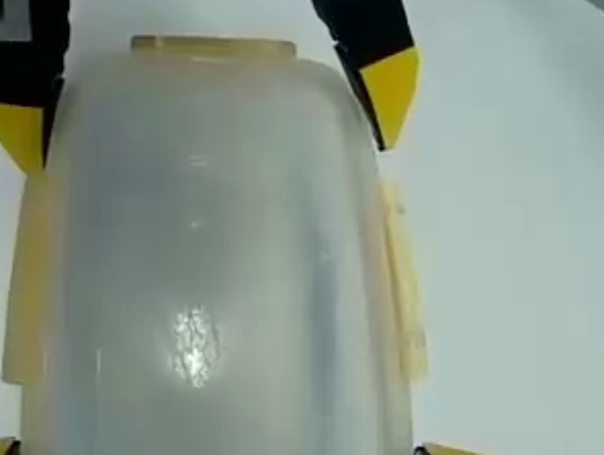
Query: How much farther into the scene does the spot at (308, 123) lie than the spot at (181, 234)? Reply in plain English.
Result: 2.5 cm.
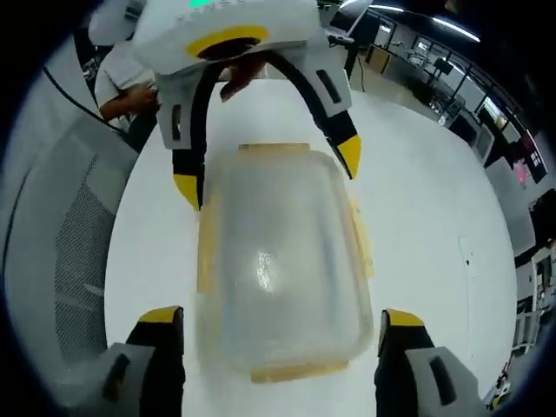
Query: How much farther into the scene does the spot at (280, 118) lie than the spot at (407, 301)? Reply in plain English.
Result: 11.4 cm.
